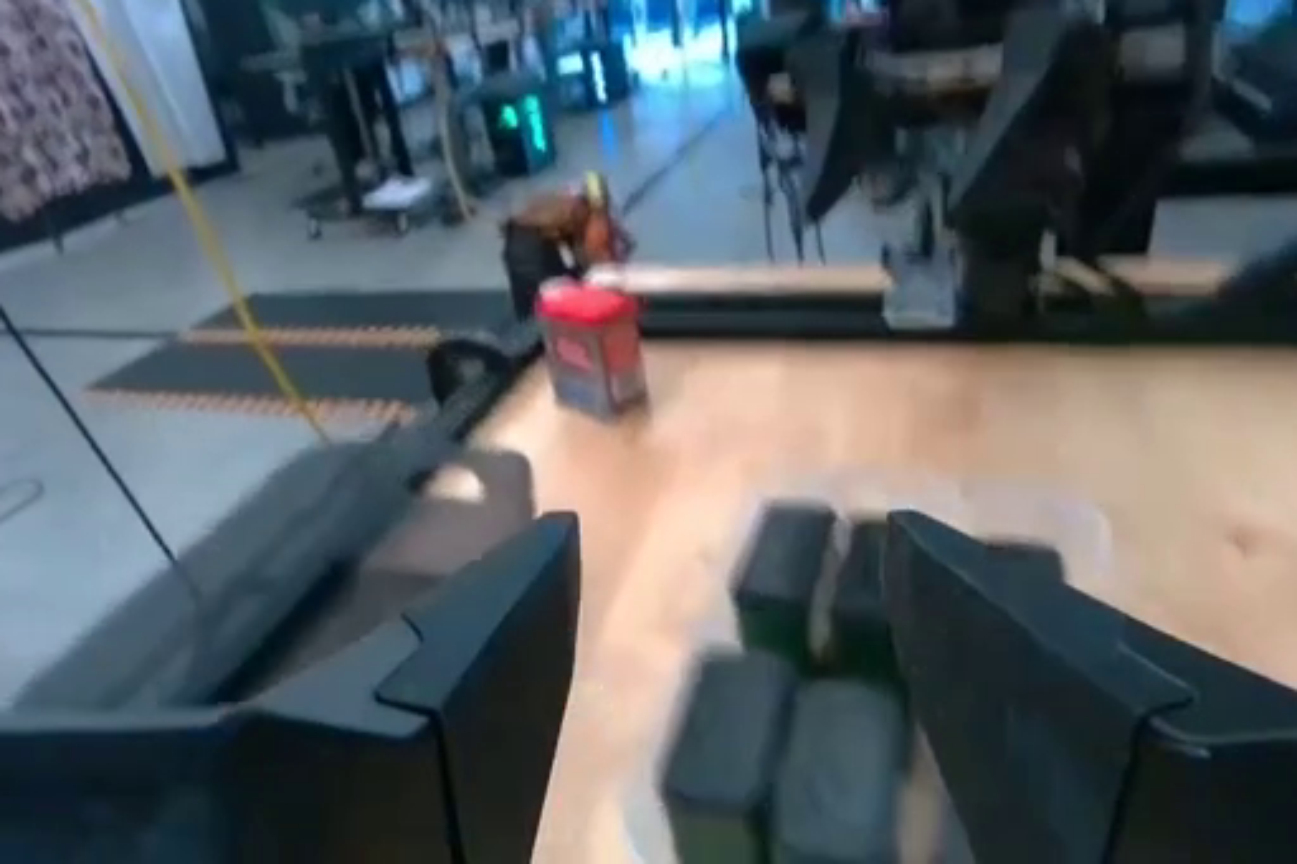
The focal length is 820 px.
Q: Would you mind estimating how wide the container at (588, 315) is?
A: 6.9cm
